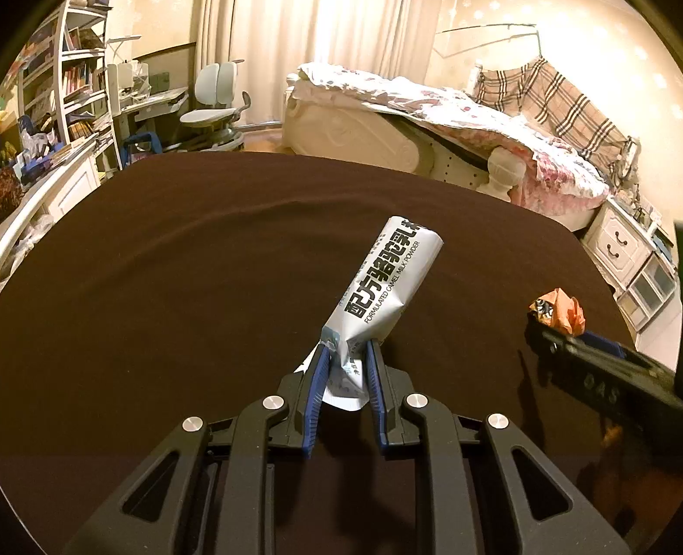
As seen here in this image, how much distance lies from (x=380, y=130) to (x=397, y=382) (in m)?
0.96

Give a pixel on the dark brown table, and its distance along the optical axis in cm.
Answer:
[191, 263], 17.9 cm

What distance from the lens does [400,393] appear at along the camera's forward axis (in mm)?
81

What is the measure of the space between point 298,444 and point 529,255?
0.959 ft

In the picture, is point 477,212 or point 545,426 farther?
point 477,212

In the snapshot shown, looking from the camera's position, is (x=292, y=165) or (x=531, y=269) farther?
(x=292, y=165)

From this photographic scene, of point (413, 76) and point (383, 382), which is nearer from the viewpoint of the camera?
point (383, 382)

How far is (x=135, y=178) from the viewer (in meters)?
0.28

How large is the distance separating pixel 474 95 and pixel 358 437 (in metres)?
3.14

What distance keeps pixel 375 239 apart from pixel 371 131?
86.6 cm

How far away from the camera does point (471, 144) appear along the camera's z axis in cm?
51.6

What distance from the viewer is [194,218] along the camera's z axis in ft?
0.71

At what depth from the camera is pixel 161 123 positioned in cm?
165.9

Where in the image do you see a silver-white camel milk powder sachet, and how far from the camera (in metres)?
[384,280], 0.119 metres

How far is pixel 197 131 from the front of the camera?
6.100 ft

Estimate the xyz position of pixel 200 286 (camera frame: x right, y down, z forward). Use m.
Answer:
(-0.096, 0.006, 0.165)

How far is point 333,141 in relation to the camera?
4.068 feet

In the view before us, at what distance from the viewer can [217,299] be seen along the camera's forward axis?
0.16 meters

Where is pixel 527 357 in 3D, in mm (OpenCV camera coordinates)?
(134, 57, 151)
